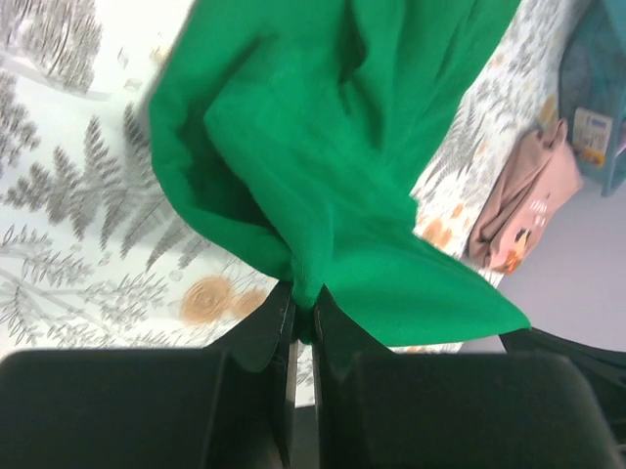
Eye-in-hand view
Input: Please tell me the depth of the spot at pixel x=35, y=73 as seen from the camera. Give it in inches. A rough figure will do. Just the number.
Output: 6
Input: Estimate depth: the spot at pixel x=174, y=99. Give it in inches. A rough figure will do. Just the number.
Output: 7
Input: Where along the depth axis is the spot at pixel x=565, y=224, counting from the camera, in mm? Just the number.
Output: 725
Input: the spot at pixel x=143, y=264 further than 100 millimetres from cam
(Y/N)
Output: Y
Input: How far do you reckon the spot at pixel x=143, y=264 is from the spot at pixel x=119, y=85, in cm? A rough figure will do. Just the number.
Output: 10
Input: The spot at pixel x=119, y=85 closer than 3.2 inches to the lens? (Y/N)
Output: N
